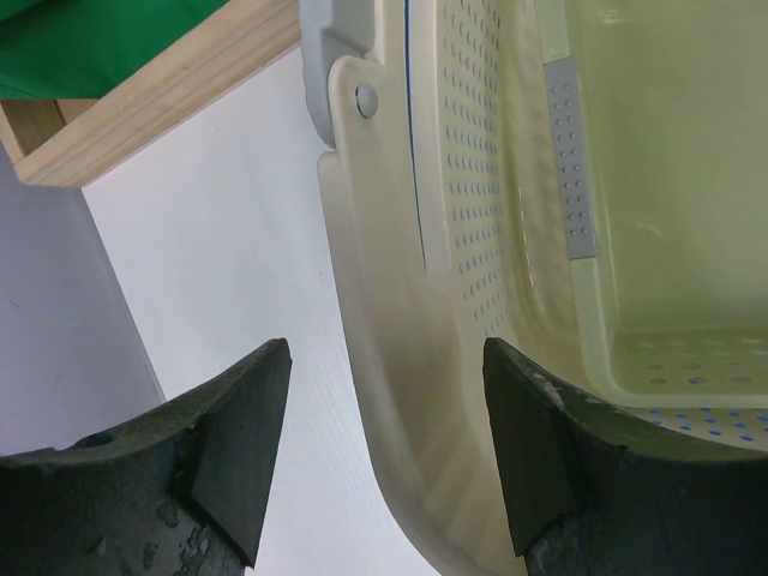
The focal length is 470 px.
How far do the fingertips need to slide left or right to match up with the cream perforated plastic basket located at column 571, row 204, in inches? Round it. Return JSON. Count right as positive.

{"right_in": 4}

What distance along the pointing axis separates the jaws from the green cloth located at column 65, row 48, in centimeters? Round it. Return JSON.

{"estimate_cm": 24}

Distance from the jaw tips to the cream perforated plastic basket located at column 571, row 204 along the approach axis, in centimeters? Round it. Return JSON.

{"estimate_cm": 12}

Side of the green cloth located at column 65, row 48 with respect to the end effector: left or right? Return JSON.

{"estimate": "left"}

